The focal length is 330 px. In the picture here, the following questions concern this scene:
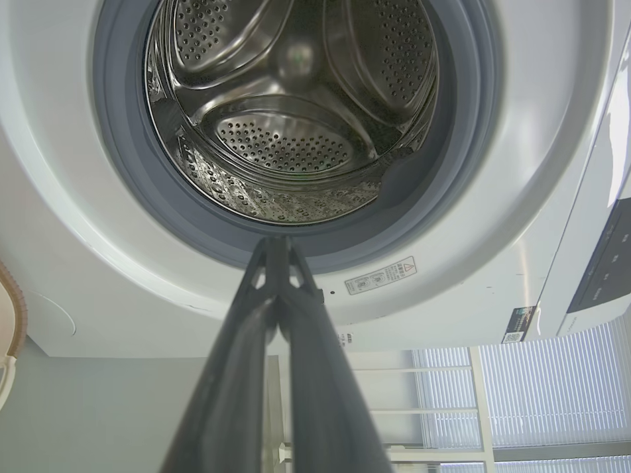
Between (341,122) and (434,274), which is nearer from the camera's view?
(434,274)

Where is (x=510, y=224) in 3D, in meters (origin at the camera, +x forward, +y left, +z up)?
(0.330, -0.187, 0.012)

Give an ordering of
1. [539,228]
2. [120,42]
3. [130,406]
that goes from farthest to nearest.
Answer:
[130,406] > [539,228] > [120,42]

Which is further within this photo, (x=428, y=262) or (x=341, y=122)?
(x=341, y=122)

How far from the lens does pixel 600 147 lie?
27.8 centimetres

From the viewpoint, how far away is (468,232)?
1.128 ft

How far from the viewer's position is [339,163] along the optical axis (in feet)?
2.57

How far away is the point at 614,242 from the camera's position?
0.34m

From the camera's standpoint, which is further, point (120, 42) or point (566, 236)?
point (566, 236)

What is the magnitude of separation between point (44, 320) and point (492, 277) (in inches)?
22.92

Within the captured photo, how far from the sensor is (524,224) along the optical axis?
322 millimetres

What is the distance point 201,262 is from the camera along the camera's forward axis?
381 mm

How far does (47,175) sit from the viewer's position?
12.05 inches

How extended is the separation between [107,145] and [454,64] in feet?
1.03

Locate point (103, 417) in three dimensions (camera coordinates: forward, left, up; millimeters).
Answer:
(632, 434, -374)

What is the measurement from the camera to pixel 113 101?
0.899 ft

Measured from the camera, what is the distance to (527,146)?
0.29 metres

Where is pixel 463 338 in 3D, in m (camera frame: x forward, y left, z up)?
(0.417, -0.179, -0.124)

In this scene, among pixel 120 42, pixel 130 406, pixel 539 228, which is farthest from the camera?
pixel 130 406

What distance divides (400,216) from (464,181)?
6.7 centimetres

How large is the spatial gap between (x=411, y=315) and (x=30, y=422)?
0.62 m

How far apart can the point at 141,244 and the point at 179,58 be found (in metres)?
0.46

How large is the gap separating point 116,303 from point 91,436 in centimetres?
41.2
